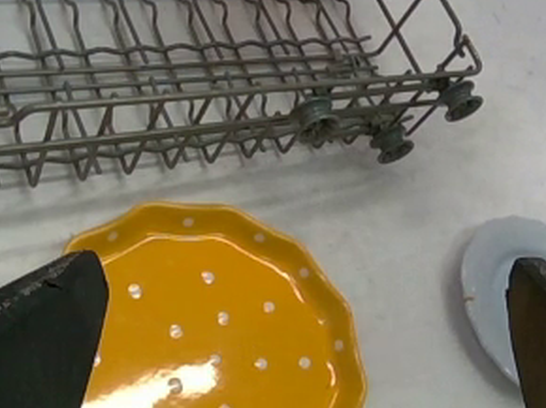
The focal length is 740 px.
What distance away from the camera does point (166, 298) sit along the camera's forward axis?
1.443ft

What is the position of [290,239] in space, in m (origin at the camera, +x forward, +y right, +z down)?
(0.473, 0.012, 0.023)

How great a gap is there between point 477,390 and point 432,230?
12.3 cm

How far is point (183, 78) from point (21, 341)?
16.83 inches

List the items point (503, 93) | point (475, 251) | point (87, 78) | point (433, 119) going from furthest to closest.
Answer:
point (503, 93), point (433, 119), point (475, 251), point (87, 78)

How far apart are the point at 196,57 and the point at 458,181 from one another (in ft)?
0.753

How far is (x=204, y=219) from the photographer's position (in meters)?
0.465

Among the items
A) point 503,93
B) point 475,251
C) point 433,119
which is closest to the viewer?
point 475,251

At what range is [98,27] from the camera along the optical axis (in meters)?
0.526

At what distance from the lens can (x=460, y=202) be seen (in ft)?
1.910

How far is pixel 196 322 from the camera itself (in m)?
0.439

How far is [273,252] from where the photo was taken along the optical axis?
47.3cm

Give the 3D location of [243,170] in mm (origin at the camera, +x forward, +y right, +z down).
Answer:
(518, -19, -24)

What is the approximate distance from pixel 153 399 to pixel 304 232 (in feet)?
0.523

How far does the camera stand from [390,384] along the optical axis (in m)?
0.477

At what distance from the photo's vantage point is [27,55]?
48.6 centimetres

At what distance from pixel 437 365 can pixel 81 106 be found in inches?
11.20

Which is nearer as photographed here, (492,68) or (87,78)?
(87,78)

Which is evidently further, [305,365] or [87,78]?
[87,78]

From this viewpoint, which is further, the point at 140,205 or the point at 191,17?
the point at 191,17

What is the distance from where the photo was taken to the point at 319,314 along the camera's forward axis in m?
0.467

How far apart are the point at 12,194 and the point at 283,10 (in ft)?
0.906

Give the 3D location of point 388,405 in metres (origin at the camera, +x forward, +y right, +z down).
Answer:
(0.470, 0.074, 0.128)
